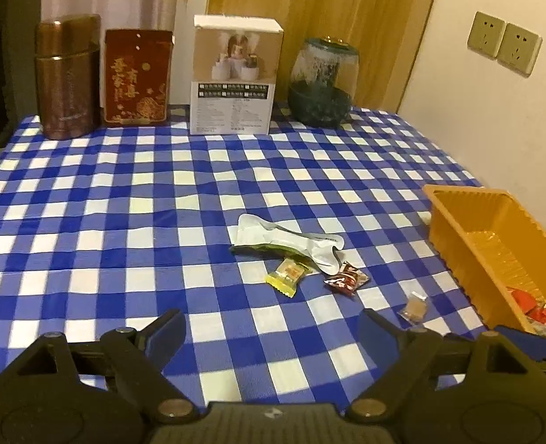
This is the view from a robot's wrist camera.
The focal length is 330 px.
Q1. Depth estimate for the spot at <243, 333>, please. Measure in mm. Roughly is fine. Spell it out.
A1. Two hundred sixty-five millimetres.

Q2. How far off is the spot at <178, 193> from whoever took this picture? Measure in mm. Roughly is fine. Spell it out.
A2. Three hundred ninety-three millimetres.

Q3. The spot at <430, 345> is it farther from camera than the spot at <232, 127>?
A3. No.

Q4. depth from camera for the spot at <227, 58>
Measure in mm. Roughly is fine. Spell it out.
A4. Four hundred forty-five millimetres.

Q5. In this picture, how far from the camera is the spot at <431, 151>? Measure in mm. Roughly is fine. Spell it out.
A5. Six hundred forty-one millimetres.

